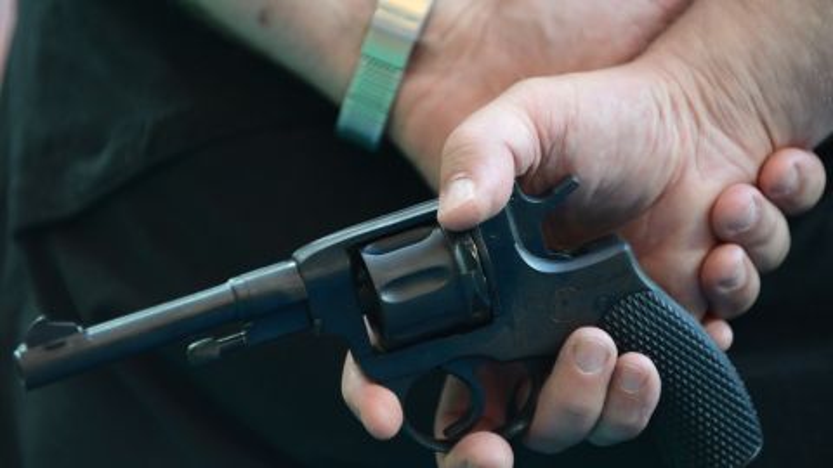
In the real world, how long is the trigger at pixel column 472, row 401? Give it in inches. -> 1.1
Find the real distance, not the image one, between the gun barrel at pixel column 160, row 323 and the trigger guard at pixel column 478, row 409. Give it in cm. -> 11.9
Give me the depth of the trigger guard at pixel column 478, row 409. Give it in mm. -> 569
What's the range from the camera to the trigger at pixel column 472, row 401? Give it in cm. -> 56.9
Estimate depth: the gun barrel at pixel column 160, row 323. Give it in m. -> 0.519
